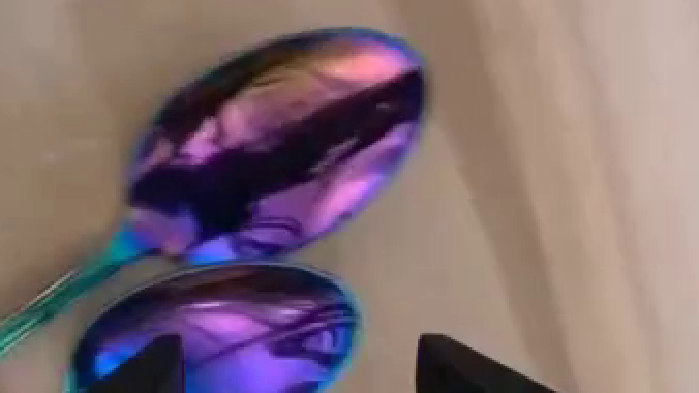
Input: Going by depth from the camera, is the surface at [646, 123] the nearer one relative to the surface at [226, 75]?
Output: No
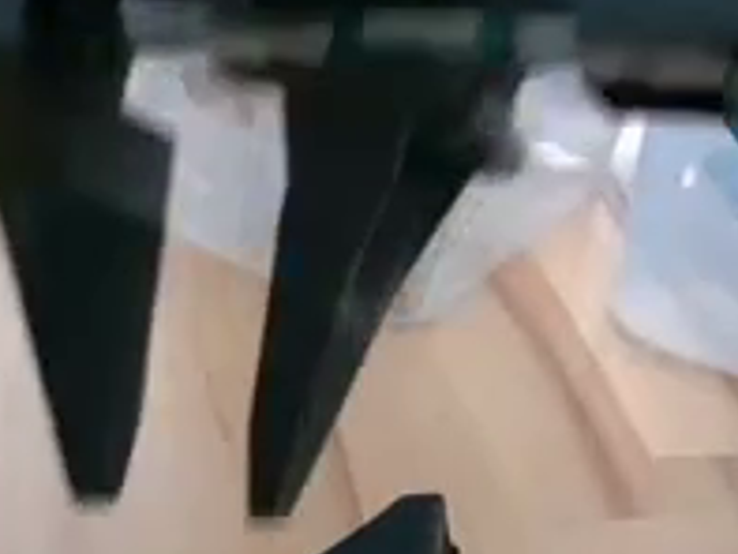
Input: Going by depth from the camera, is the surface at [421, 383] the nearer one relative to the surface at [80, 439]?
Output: No
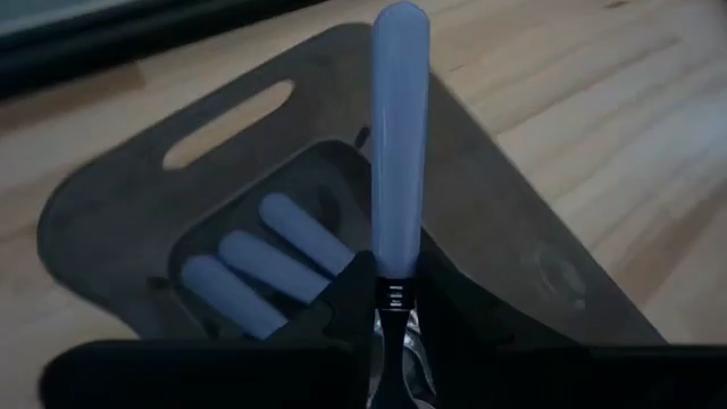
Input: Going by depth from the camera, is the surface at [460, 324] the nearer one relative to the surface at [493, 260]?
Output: Yes
